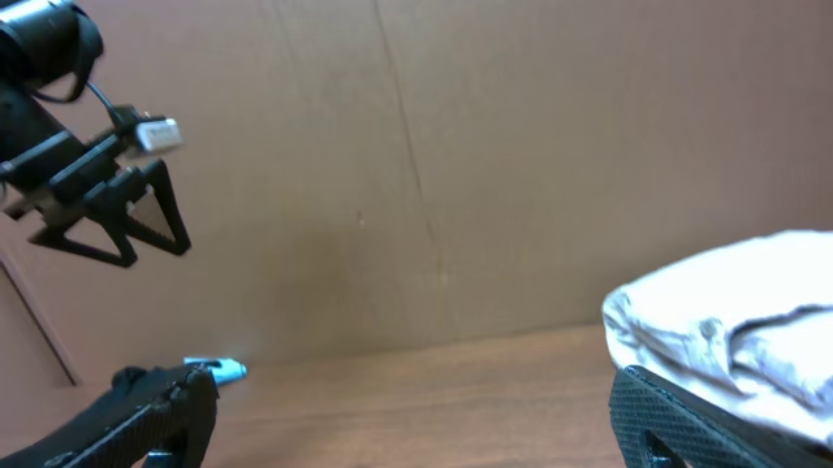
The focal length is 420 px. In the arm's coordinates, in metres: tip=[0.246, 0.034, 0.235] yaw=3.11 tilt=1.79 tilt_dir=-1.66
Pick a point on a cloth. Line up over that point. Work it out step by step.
Cloth: at (750, 285)
Spot straight below the gripper: below the picture
Error right in the picture ≈ 0.291 m
Error up in the picture ≈ 0.294 m
Picture right, in the arm's axes = (cos(yaw), sin(yaw)) = (cos(3.11), sin(3.11)) = (-1.000, 0.032)
Picture up, in the arm's axes = (-sin(yaw), cos(yaw)) = (-0.032, -1.000)
Move = error right × picture right + error up × picture up = 0.291 × (-1.000, 0.032) + 0.294 × (-0.032, -1.000) = (-0.300, -0.285) m
Target = tip + move = (0.246, 0.034) + (-0.300, -0.285) = (-0.054, -0.251) m
Length of the move = √((-0.300)² + (-0.285)²) = 0.414 m
Lined up before moving (within 0.02 m)? 0.414 ≥ 0.02, so no
